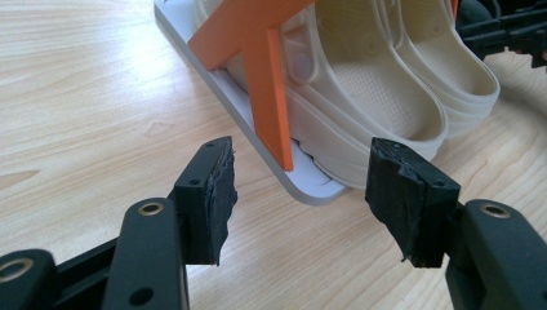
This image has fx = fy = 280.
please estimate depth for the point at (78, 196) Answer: Close to 6.3 inches.
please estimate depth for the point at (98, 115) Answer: Close to 7.6 inches.
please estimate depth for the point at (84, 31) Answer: Close to 9.2 inches.
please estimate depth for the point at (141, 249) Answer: Close to 2.3 inches.
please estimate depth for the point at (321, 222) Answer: Close to 7.5 inches.
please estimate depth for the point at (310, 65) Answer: Close to 6.8 inches.
